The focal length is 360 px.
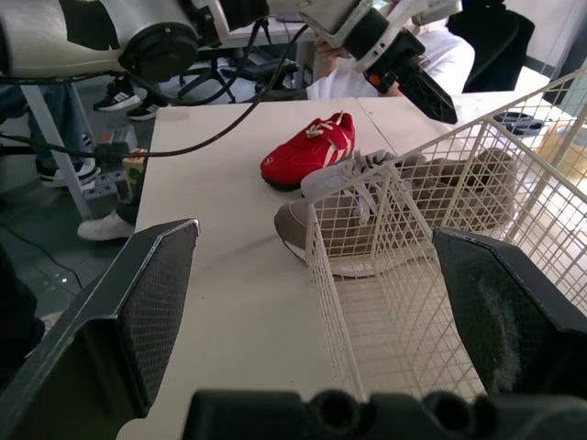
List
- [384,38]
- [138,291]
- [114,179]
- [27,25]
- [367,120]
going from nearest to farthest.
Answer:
1. [138,291]
2. [27,25]
3. [384,38]
4. [367,120]
5. [114,179]

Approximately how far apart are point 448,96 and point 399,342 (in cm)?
24.6

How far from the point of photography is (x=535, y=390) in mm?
61

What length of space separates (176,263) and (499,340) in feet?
0.232

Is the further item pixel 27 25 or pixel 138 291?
pixel 27 25

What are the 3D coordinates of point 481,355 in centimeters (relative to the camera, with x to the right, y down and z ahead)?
(4.0, 2.9, 7.6)

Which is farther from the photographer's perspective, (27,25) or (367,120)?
(367,120)

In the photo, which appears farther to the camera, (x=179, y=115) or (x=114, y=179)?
(x=114, y=179)

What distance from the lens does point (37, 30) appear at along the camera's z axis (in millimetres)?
262

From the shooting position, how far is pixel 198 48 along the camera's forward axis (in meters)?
0.325

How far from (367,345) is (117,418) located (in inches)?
11.32

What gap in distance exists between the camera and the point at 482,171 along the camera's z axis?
297 millimetres

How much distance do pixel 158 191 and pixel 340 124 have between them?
268 mm

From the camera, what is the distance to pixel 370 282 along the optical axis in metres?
0.376

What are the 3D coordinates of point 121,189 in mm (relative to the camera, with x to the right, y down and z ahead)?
(-625, -107, 1291)

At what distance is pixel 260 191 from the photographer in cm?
48.4

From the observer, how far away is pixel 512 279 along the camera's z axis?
6.6 cm

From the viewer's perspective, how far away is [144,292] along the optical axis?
0.217 ft

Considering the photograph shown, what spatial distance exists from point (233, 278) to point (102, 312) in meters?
0.322

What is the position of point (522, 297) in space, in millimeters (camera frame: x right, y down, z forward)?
(41, 14, 64)

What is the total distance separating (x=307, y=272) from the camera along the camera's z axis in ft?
1.257

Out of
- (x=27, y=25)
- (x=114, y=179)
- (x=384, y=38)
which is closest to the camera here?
(x=27, y=25)

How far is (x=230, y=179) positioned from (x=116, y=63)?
8.69 inches
